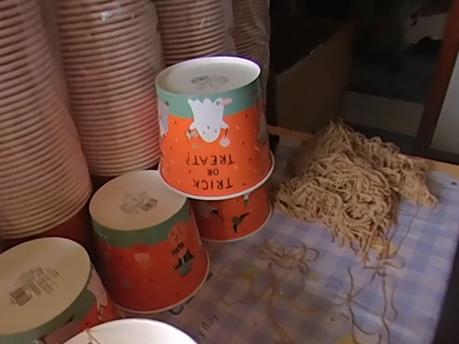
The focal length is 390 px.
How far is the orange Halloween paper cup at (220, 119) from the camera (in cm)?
50.2
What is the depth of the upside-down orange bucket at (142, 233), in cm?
53.4
